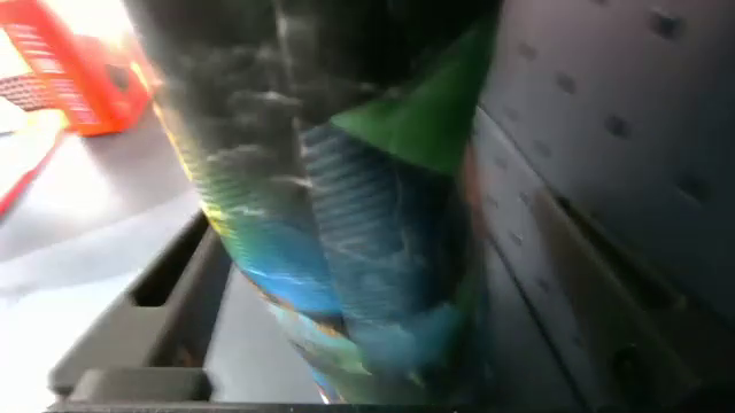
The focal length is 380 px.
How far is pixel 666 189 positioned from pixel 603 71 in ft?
0.12

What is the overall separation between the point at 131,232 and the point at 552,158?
228 mm

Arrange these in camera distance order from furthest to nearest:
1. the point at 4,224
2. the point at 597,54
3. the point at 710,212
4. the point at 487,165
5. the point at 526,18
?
the point at 4,224, the point at 487,165, the point at 526,18, the point at 597,54, the point at 710,212

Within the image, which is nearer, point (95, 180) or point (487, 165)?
point (487, 165)

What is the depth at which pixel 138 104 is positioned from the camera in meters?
0.33

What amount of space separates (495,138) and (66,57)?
0.953 ft

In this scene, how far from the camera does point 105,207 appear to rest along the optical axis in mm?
239

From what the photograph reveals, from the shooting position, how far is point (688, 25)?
0.245 feet

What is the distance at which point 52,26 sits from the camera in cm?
24.3

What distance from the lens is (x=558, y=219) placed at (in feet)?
0.34

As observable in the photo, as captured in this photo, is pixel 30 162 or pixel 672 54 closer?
pixel 672 54

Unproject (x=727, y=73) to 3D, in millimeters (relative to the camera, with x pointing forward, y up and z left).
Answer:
(69, 24, -67)

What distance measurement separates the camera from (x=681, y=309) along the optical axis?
7.4 centimetres

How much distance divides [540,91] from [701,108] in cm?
6.3

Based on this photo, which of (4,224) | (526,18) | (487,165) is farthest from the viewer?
(4,224)

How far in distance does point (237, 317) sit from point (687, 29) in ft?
0.62

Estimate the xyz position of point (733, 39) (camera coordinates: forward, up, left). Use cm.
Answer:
(6.7, 3.0, -6.6)

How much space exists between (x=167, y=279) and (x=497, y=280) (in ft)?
0.48

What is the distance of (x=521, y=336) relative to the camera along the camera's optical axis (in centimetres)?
15.7

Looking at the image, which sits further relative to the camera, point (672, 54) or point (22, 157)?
point (22, 157)

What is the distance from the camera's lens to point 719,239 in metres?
0.08

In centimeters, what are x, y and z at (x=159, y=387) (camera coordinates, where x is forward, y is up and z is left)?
(6.2, -3.1, 3.5)

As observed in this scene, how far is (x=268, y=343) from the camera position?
6.71 inches
